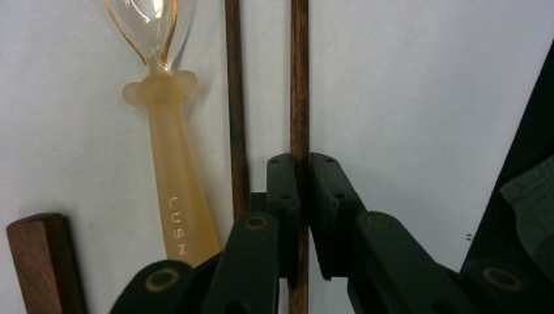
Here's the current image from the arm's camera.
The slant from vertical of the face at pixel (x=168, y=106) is 81°.
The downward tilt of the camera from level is 88°.
